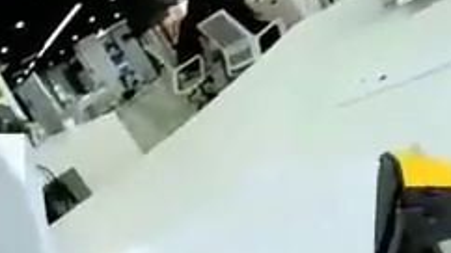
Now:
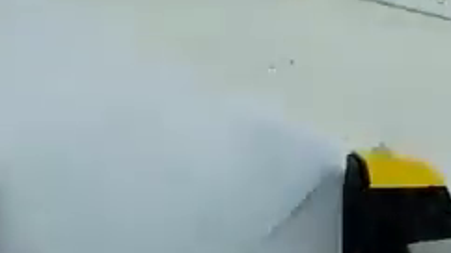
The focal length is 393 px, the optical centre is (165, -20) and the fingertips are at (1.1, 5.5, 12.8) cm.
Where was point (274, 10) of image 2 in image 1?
[446, 97]
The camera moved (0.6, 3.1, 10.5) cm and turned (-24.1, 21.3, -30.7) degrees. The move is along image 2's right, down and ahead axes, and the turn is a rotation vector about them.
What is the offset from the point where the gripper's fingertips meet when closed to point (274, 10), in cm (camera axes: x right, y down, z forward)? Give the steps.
Match in image 1: (446, 97)
Lens distortion: too large to triangulate
Depth by eye ≈ 23.6 cm
Right of the camera ≈ 6.8 cm
Down from the camera ≈ 1.8 cm
Offset = (right, down, depth) − fingertips = (6.8, 1.8, 23.6) − (1.1, 5.5, 12.8) = (5.7, -3.7, 10.8) cm
Between the fingers? no
